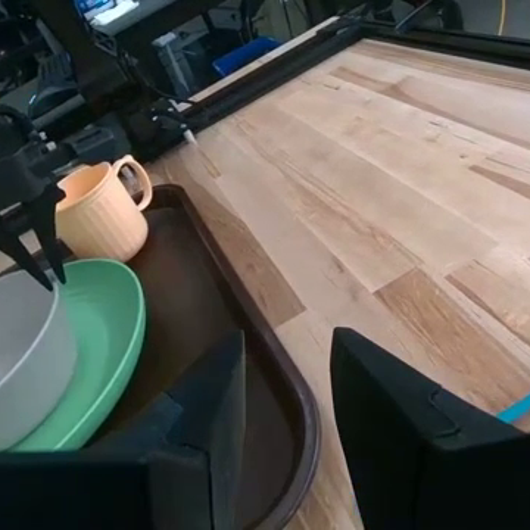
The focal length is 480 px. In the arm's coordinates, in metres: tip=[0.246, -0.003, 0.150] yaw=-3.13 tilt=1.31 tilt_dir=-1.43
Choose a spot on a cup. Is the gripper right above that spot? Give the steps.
Cup: at (99, 214)
Where the gripper would land: below the image
Error right in the image ≈ -0.205 m
Error up in the image ≈ 0.331 m
Image right, in the arm's axes = (cos(yaw), sin(yaw)) = (cos(-3.13), sin(-3.13)) = (-1.000, -0.012)
Image up, in the arm's axes = (-sin(yaw), cos(yaw)) = (0.012, -1.000)
Move = error right × image right + error up × image up = -0.205 × (-1.000, -0.012) + 0.331 × (0.012, -1.000) = (0.209, -0.329) m
Target = tip + move = (0.246, -0.003) + (0.209, -0.329) = (0.455, -0.332) m
Length of the move = √(0.209² + (-0.329)²) = 0.390 m
Lined up (within 0.02 m)? 0.390 ≥ 0.02, so no
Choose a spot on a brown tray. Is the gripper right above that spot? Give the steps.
Brown tray: at (199, 302)
Where the gripper would land: below the image
Error right in the image ≈ -0.125 m
Error up in the image ≈ 0.235 m
Image right, in the arm's axes = (cos(yaw), sin(yaw)) = (cos(-3.13), sin(-3.13)) = (-1.000, -0.012)
Image up, in the arm's axes = (-sin(yaw), cos(yaw)) = (0.012, -1.000)
Move = error right × image right + error up × image up = -0.125 × (-1.000, -0.012) + 0.235 × (0.012, -1.000) = (0.128, -0.233) m
Target = tip + move = (0.246, -0.003) + (0.128, -0.233) = (0.374, -0.236) m
Length of the move = √(0.128² + (-0.233)²) = 0.266 m
Lined up (within 0.02 m)? 0.266 ≥ 0.02, so no
